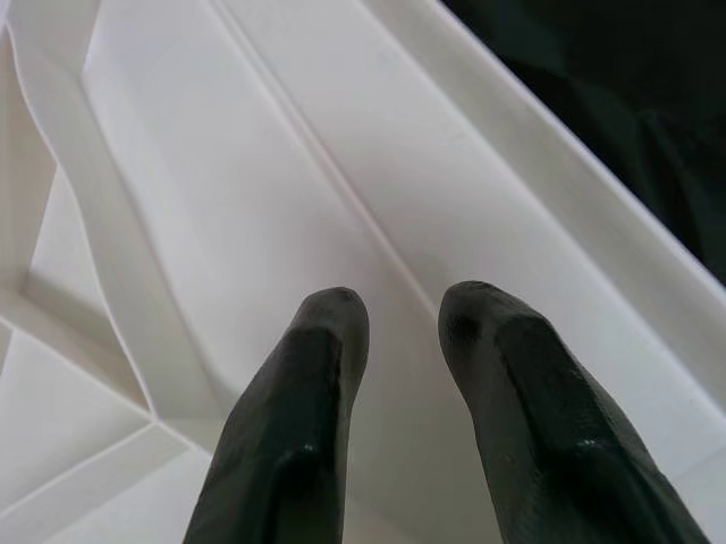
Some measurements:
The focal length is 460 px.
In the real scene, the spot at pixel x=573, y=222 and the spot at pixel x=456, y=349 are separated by 52 mm, point to point.
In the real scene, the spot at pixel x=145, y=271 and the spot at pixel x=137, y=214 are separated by 28 mm, point to point.
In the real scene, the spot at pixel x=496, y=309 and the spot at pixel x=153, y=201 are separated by 157 mm, point to point.
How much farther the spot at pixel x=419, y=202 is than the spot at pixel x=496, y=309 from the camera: 58 mm.
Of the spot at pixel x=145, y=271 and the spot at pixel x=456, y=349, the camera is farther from the spot at pixel x=145, y=271.
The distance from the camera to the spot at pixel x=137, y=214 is 190 mm.
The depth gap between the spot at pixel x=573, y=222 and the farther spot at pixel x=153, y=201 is 70 mm.
